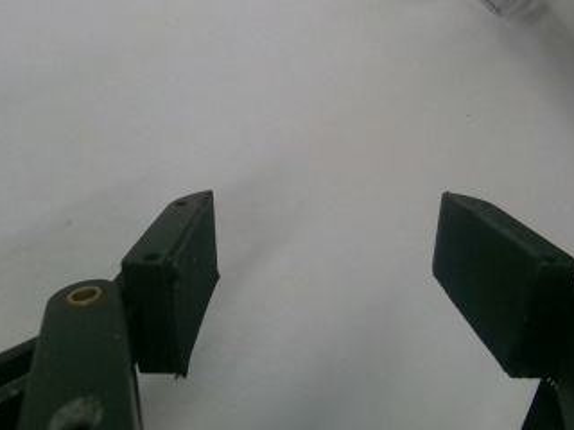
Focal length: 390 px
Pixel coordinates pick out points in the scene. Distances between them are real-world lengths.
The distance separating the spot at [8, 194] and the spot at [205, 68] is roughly 98 mm.
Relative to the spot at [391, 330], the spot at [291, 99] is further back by 29 mm.
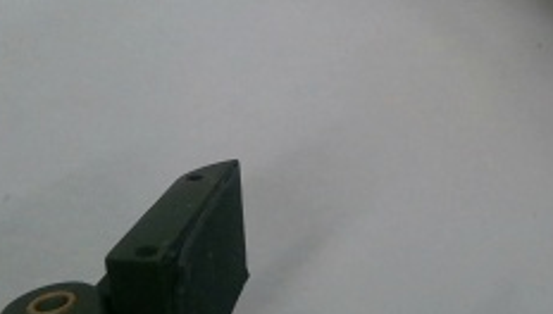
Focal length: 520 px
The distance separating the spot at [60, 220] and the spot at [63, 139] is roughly 25 mm.
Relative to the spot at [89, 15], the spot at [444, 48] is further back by 42 mm.
